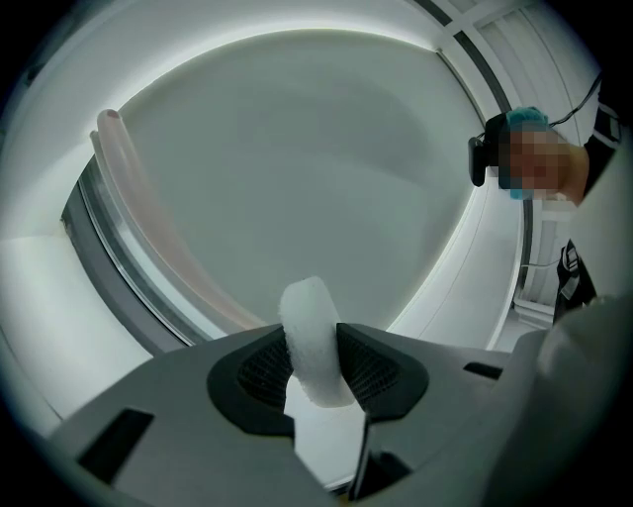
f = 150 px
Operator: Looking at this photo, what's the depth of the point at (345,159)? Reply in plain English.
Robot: The point at (345,159) lies at roughly 9in from the camera.
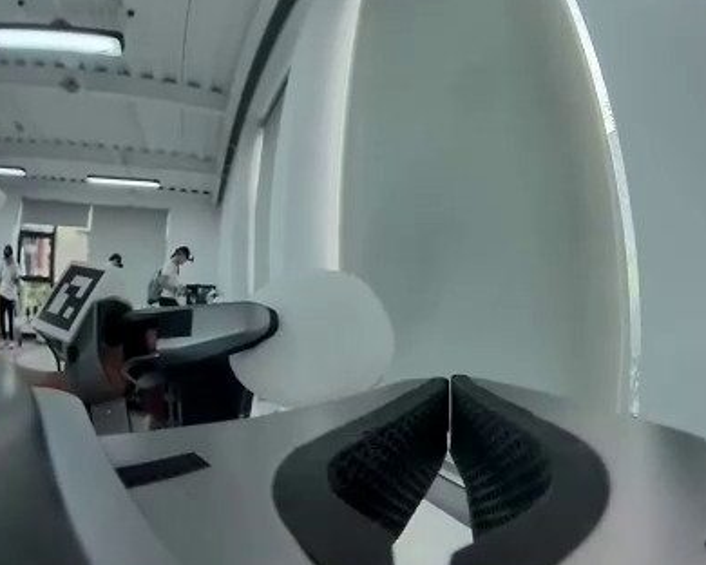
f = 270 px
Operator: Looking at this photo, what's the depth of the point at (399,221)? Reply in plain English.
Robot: The point at (399,221) lies at roughly 24in from the camera.
